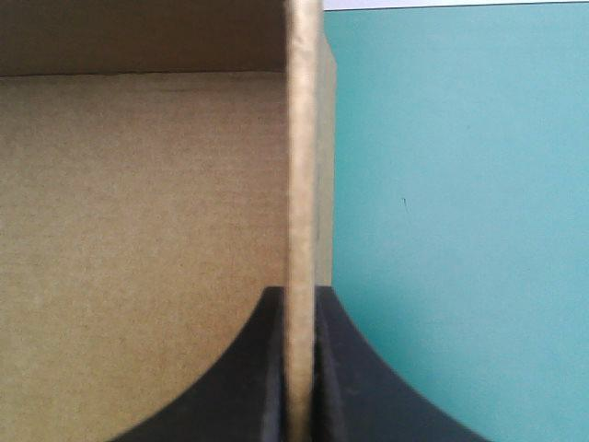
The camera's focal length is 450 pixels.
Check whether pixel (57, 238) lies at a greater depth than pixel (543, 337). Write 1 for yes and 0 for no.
0
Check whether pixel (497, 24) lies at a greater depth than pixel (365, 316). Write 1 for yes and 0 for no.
1
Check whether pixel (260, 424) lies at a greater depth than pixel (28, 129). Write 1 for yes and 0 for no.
0
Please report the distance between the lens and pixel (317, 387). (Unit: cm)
8.5
